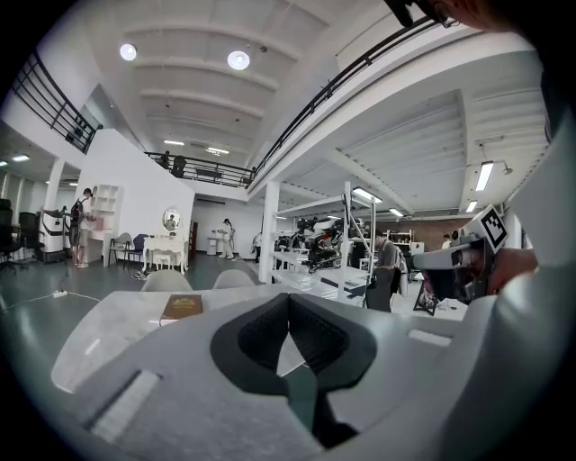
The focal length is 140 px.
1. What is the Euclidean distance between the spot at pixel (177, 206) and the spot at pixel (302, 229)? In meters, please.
Approximately 3.38 metres.
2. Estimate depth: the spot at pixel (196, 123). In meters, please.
Approximately 4.94 metres.
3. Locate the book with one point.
(183, 306)
